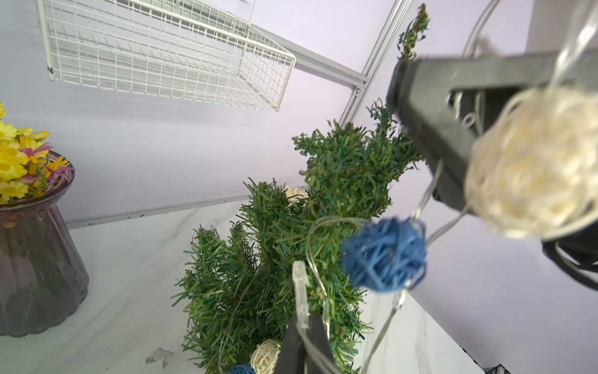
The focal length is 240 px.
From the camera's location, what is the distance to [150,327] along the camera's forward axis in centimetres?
37.3

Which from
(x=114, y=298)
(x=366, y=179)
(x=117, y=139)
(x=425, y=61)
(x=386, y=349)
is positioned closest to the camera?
(x=425, y=61)

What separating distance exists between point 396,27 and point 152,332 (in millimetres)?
861

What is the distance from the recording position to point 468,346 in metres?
0.63

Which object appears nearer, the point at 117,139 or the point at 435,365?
the point at 117,139

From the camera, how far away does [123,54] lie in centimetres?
37.8

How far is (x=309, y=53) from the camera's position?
0.56m

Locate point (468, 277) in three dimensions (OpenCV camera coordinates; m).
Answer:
(0.456, 0.227, 0.613)

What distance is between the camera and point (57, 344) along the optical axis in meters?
0.32

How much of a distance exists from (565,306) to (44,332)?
937 mm

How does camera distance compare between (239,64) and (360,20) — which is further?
(360,20)

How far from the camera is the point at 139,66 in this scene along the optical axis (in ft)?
1.30

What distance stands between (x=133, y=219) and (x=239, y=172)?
10.29 inches

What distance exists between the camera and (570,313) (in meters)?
0.48

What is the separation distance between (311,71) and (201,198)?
1.389ft

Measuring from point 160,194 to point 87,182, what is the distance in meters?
0.13

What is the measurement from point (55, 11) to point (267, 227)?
376 millimetres

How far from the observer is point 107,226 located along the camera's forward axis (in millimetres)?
475

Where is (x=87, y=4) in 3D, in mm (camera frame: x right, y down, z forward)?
(-270, -219, 321)

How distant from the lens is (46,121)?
1.222 feet

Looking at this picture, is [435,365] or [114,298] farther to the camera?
[435,365]

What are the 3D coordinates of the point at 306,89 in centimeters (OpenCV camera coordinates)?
(2.2, -24.3, 64.1)

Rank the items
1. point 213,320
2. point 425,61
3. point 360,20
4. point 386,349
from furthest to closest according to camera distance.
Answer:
1. point 360,20
2. point 386,349
3. point 213,320
4. point 425,61
